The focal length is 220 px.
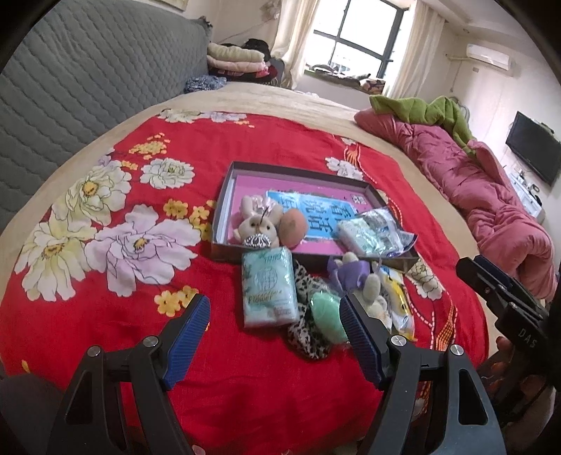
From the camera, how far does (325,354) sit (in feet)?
0.645

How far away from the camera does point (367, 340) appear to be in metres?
0.077

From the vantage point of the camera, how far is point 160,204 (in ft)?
0.981

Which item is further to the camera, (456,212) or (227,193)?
(456,212)

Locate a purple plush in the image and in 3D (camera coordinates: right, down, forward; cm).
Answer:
[351,274], at (8.2, 3.8, 22.8)

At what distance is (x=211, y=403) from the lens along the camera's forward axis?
14.5cm

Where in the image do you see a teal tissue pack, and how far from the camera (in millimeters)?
(268,288), 207 millimeters

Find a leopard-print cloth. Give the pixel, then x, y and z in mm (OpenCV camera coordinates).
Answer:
(305,336), at (29, 96, 199)

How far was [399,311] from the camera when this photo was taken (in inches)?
8.49

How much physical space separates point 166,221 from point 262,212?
14.3 centimetres

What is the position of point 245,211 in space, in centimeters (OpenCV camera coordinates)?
(-4.2, -3.8, 28.7)

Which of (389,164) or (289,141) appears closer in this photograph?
(289,141)

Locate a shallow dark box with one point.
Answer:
(224, 196)

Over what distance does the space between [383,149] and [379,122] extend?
25.6 centimetres

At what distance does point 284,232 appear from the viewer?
28.1cm

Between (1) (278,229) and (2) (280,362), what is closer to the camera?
(2) (280,362)

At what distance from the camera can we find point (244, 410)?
148 mm

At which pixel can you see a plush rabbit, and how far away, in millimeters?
(257, 229), 257 millimeters

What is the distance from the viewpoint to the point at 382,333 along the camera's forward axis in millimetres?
79

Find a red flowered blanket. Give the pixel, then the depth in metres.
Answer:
(105, 280), 0.190 metres

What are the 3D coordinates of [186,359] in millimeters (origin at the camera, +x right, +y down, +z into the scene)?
(-39, 51, 77)

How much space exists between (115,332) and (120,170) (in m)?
0.300

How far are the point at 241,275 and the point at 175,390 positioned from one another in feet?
0.455
